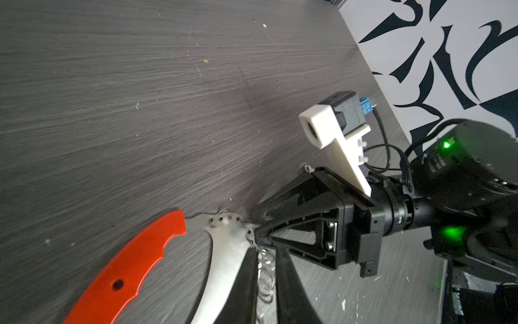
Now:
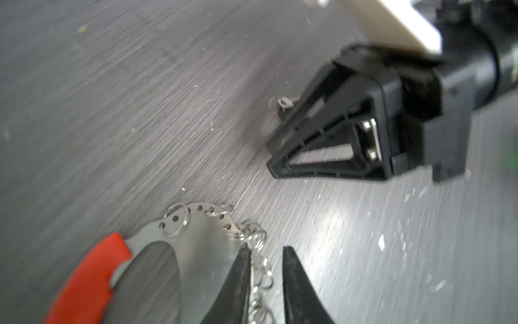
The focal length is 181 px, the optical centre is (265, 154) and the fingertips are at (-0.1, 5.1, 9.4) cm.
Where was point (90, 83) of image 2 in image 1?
[198, 96]
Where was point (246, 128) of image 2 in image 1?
[280, 175]
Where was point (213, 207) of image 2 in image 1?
[245, 222]
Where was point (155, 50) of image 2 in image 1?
[242, 95]
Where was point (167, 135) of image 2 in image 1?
[232, 155]
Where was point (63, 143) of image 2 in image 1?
[168, 129]
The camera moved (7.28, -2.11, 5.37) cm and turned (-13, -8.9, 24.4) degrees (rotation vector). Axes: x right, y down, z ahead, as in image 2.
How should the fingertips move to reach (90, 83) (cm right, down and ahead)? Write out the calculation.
Match in image 1: (198, 96)
Lens distortion: small
With the camera's turn undone = (198, 96) rotated by (13, 8.9, -24.4) degrees = (197, 82)
Parallax in x = 197 - 90 = 107 px
Pixels from centre = 197 - 265 = -68 px
Depth = (focal length * move right - pixels from centre * move ahead) / parallax = (181 * 7.28 - (-68) * 5.37) / 107 = (1317.68 - (-365.16)) / 107 = 1682.84 / 107 = 15.7 cm
Right of the camera: about -15.2 cm
Down from the camera: about -5.8 cm
Offset = (right, down, depth) - fingertips = (-15.2, -5.8, 15.7) - (-0.1, 5.1, 9.4) = (-15.1, -10.9, 6.3) cm
Between the fingers? no
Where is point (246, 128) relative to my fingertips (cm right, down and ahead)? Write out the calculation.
Match in image 1: (280, 175)
Lens distortion: small
With the camera's turn undone = (280, 175) rotated by (13, 8.9, -24.4) degrees = (307, 120)
Parallax in x = 307 - 246 = 61 px
Pixels from centre = 307 - 265 = 42 px
Depth = (focal length * move right - pixels from centre * move ahead) / parallax = (181 * 7.28 - 42 * 5.37) / 61 = (1317.68 - 225.54) / 61 = 1092.14 / 61 = 17.9 cm
Right of the camera = (x - centre x) * depth / focal length = (246 - 265) * 17.9 / 181 = -1.9 cm
Down from the camera = (y - centre y) * depth / focal length = (128 - 154) * 17.9 / 181 = -2.6 cm
Offset = (right, down, depth) - fingertips = (-1.9, -2.6, 17.9) - (-0.1, 5.1, 9.4) = (-1.8, -7.7, 8.5) cm
Between the fingers? no
